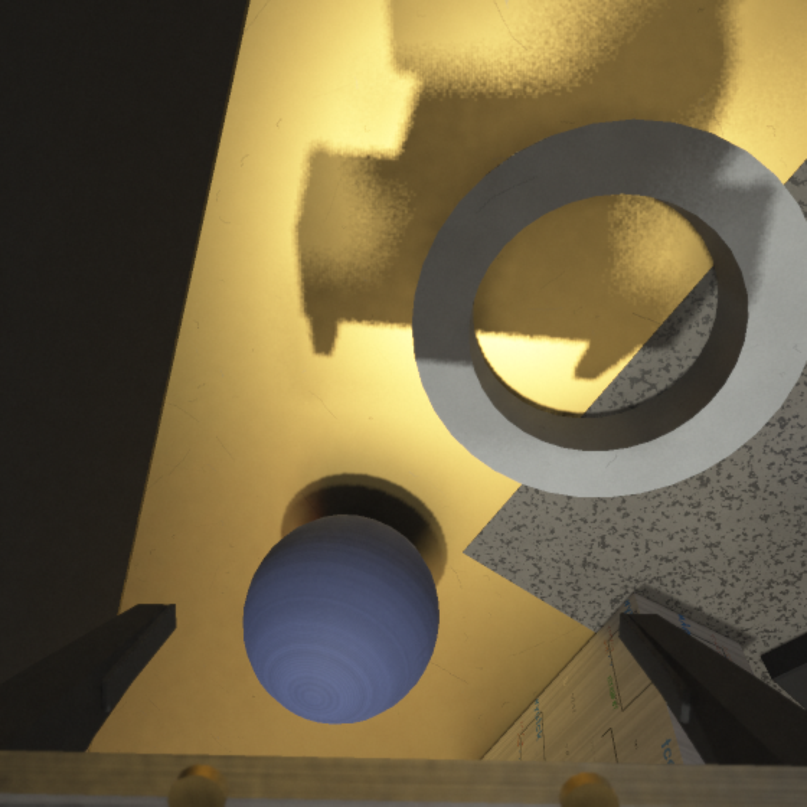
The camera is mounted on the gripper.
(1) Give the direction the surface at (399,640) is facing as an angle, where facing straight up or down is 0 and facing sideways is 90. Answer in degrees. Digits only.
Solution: 52
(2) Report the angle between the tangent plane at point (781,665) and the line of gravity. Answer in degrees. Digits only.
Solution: 1
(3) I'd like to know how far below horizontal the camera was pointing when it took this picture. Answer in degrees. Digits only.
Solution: 64
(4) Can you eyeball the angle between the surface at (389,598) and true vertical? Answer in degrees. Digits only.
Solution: 26
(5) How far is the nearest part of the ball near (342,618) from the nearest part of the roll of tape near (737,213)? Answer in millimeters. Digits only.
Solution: 43
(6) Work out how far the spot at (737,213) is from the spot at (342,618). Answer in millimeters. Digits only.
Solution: 158
